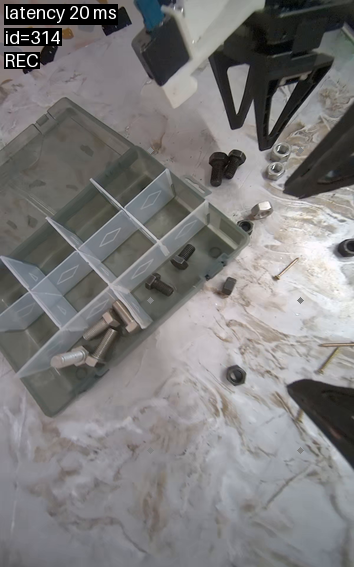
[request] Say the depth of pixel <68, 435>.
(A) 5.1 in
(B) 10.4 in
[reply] (B)
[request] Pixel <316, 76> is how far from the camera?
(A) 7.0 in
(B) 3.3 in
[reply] (A)
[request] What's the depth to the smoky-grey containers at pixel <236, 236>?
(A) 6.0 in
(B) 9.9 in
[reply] (B)
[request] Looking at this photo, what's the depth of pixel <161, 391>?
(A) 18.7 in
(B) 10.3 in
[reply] (B)
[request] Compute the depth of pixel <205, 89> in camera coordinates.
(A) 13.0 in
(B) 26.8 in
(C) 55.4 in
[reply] (A)
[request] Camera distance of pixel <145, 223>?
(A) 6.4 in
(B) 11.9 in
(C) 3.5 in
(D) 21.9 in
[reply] (B)
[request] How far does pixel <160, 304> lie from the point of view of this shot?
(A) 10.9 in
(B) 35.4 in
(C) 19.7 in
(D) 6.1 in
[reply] (A)
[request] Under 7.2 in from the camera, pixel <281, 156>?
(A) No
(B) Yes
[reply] (A)
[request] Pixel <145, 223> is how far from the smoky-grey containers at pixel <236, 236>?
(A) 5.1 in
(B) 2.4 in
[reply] (A)
